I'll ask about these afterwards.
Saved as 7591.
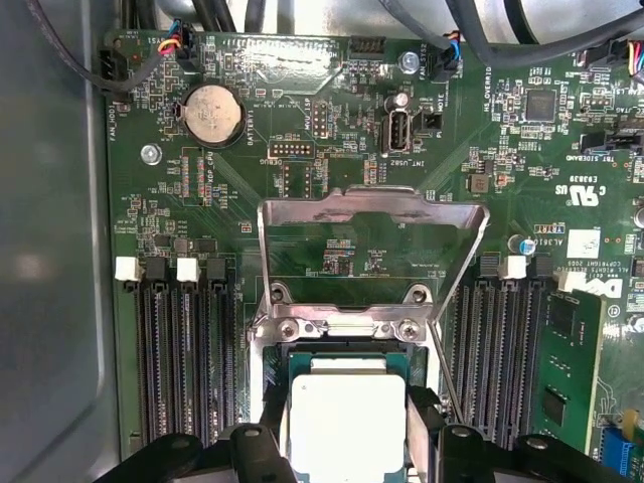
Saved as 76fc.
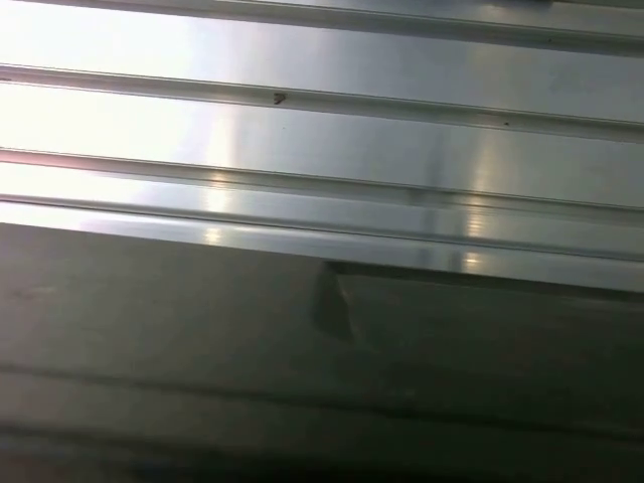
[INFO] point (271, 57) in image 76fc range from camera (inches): 7.5
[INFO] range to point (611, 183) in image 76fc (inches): 7.7
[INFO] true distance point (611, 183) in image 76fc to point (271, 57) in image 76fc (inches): 7.0
